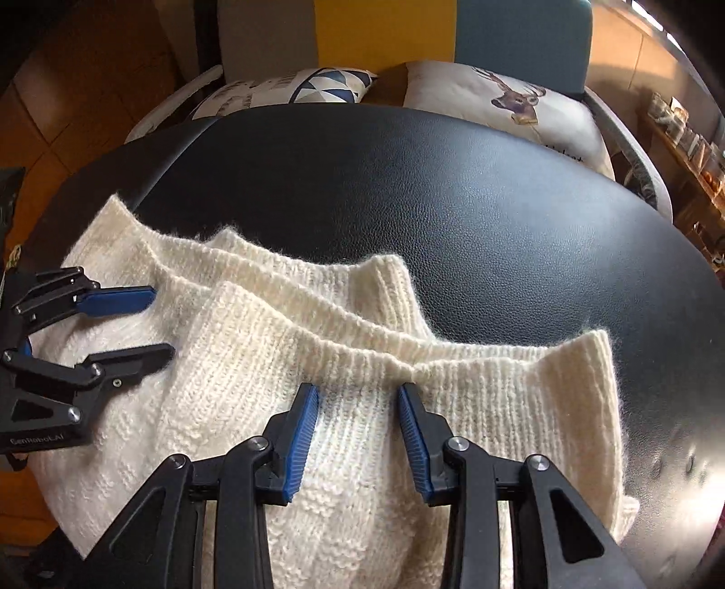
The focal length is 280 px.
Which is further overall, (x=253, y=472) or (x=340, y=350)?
(x=340, y=350)

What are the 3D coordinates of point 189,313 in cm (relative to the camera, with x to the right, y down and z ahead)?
(-9.1, -0.1, 13.2)

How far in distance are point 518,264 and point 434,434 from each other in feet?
0.442

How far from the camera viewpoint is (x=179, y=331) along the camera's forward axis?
0.424ft

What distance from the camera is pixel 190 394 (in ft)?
0.345

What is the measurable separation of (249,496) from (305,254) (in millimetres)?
146

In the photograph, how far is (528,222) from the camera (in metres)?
0.172

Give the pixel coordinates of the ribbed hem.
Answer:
(476, 367)

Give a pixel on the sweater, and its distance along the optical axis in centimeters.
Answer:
[316,362], 12.2 centimeters

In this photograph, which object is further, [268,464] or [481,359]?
[481,359]

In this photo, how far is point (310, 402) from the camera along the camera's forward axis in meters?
0.103

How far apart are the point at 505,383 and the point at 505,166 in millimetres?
202

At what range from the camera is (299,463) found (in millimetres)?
76

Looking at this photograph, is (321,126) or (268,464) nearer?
(268,464)

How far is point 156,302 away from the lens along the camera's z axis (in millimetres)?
144

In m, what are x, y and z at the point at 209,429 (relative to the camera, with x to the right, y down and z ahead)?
(-0.062, 0.048, 0.098)

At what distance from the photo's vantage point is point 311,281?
0.143 meters

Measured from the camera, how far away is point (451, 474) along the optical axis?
0.212 feet

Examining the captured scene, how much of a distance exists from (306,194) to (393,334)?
13.8cm
